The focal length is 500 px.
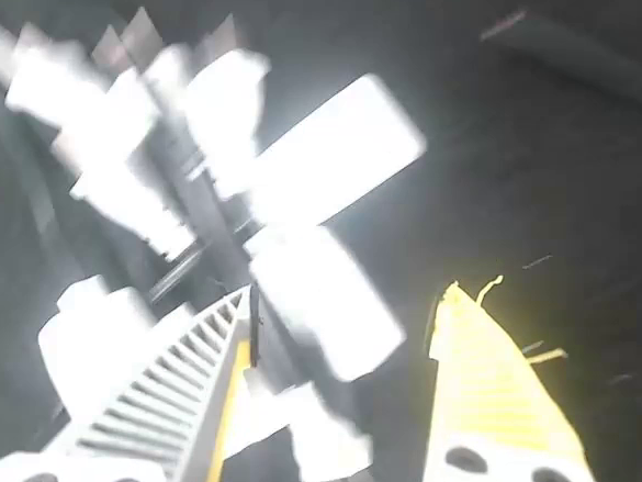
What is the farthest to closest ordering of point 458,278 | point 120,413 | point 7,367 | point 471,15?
point 7,367
point 458,278
point 471,15
point 120,413

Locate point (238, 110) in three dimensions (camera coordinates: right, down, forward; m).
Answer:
(-0.028, -0.045, 0.170)

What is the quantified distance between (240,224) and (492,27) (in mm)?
106

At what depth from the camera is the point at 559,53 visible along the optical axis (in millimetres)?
164

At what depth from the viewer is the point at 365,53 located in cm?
16.5

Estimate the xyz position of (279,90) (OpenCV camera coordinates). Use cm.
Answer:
(-1.4, -5.1, 16.9)

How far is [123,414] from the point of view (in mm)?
85

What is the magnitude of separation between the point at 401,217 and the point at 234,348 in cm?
9.1

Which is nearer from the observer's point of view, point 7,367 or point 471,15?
point 471,15

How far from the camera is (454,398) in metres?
0.091

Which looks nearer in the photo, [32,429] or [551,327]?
[551,327]

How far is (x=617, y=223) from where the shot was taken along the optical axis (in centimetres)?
17.8

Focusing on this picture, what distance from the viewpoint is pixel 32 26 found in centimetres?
16.8

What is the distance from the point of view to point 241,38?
16.6 cm

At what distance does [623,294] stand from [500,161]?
2.66 inches

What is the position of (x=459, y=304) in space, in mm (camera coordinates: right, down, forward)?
(33, 15, 120)

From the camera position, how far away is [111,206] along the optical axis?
0.182m

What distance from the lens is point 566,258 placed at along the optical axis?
0.594ft

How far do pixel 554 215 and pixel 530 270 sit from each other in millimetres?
21

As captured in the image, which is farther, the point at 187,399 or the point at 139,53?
the point at 139,53

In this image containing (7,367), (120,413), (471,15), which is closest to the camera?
(120,413)

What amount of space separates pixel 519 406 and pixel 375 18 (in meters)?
0.127
